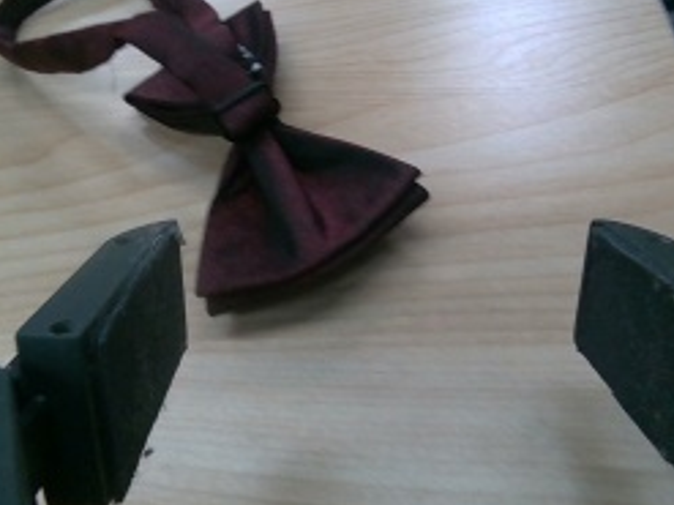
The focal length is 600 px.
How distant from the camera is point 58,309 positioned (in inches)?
2.85

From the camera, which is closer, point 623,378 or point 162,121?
point 623,378

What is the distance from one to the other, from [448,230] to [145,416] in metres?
0.090

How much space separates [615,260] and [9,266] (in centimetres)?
16.4

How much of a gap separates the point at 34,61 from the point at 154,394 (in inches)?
7.14

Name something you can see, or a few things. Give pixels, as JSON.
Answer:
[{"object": "bow tie", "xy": [285, 195]}]

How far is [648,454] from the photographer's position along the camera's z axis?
0.358ft

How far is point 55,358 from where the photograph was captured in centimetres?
6.7

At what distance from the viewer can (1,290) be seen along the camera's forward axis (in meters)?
0.170

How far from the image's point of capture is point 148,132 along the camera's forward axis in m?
0.200

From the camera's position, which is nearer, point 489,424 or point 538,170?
point 489,424

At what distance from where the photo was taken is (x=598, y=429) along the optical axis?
11.3 cm

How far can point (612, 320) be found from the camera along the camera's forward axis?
0.292 feet

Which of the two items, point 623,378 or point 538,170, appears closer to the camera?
point 623,378

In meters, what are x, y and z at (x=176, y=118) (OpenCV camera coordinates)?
(-0.052, -0.043, 0.191)

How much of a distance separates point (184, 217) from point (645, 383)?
12.7 centimetres

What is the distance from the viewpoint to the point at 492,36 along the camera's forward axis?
0.628ft

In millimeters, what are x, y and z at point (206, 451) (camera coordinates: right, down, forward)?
(-28, 42, 128)
